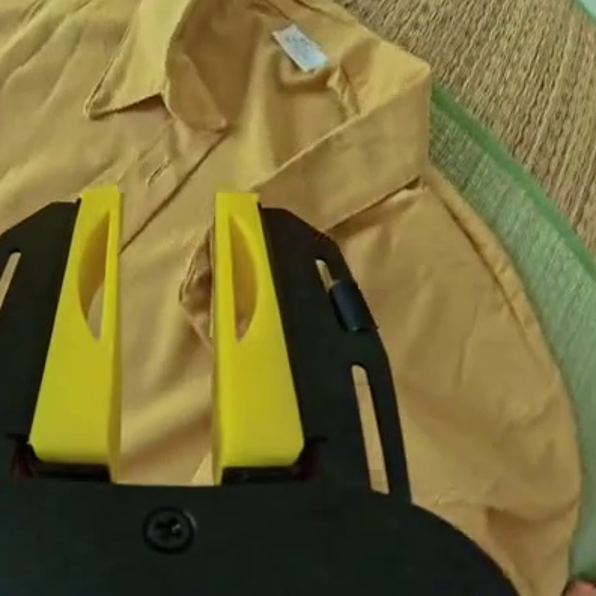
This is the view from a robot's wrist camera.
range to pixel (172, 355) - 25.7 cm
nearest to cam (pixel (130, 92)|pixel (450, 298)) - pixel (130, 92)
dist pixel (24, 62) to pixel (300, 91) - 20.1 cm
